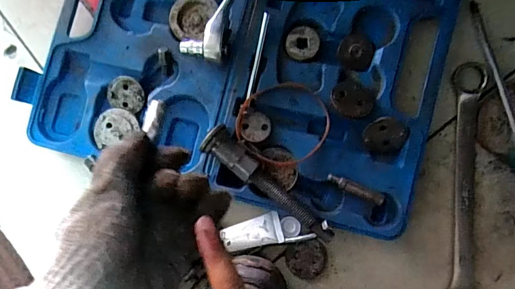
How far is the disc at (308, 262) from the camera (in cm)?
40.0
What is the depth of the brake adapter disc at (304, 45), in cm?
39.6
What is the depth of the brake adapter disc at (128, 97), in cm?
41.8
